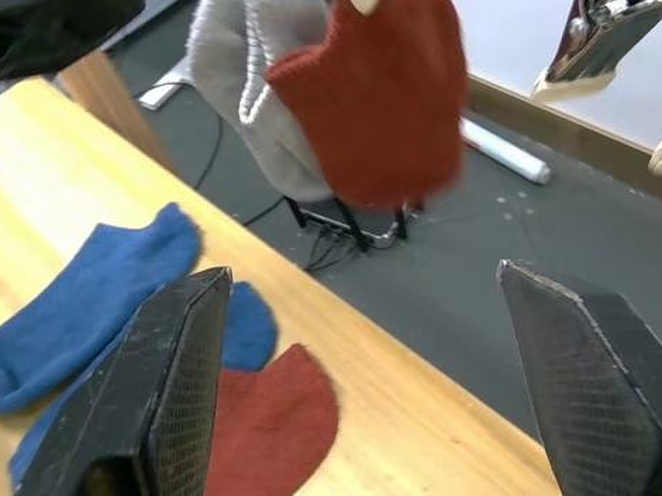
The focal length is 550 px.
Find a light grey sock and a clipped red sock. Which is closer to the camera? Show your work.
Light grey sock: at (217, 38), depth ≈ 27.2 cm
Clipped red sock: at (373, 95), depth ≈ 24.4 cm
Comparison: 24.4 < 27.2
Answer: clipped red sock
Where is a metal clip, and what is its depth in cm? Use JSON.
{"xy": [616, 13], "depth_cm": 13.1}
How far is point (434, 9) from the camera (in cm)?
22.3
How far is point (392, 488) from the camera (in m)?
0.268
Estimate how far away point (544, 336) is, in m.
0.086
